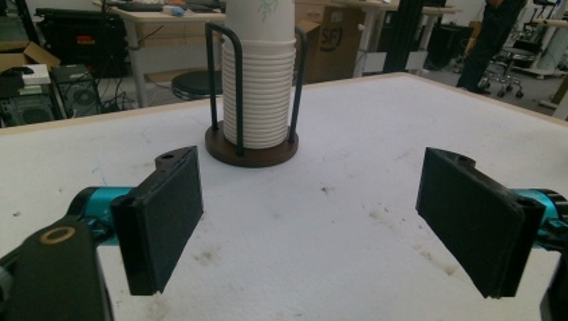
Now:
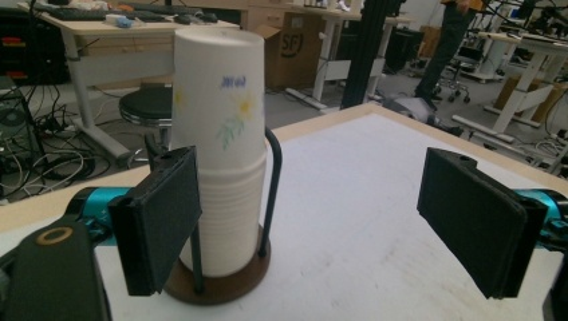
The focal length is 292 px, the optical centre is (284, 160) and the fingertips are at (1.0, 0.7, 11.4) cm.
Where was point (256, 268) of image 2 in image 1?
[286, 149]
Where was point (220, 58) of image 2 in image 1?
out of view
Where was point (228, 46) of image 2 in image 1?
out of view
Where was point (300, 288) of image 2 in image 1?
[322, 166]
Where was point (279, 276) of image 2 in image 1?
[304, 158]
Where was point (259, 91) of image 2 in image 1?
out of view
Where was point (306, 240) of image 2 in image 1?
[329, 142]
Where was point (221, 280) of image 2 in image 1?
[257, 151]
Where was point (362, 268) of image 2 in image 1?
[377, 160]
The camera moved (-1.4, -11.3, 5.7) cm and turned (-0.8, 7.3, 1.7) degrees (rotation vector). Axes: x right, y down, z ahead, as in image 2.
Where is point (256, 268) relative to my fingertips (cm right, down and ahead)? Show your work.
In image 1: (286, 149)
Lens distortion: small
Corrected for the turn = (286, 149) rotated by (0.8, -7.3, -1.7) degrees = (248, 145)
Parallax in y = 145 - 268 = -123 px
Pixels from centre = 145 - 160 = -15 px
Depth = (focal length * move down - pixels from centre * move ahead) / parallax = (292 * (-11.3) - (-15) * 5.7) / (-123) = (-3299.6 - (-85.5)) / (-123) = -3214.1 / (-123) = 26.1 cm
Right of the camera = (x - centre x) * depth / focal length = (256 - 284) * 26.1 / 292 = -2.5 cm
Down from the camera = (y - centre y) * depth / focal length = (268 - 160) * 26.1 / 292 = 9.7 cm
Offset = (right, down, depth) - fingertips = (-2.5, 9.7, 26.1) - (1.0, 0.7, 11.4) = (-3.5, 9.0, 14.7) cm
Between the fingers? no
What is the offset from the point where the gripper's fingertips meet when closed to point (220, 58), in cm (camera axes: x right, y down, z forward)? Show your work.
In image 1: out of view, so can't triangulate
Depth by eye: about 16.0 cm
Right of the camera = (x - centre x) * depth / focal length = (220 - 284) * 16.0 / 292 = -3.5 cm
Down from the camera = (y - centre y) * depth / focal length = (58 - 160) * 16.0 / 292 = -5.6 cm
Offset = (right, down, depth) - fingertips = (-3.5, -5.6, 16.0) - (1.0, 0.7, 11.4) = (-4.5, -6.3, 4.6) cm
Between the fingers? no
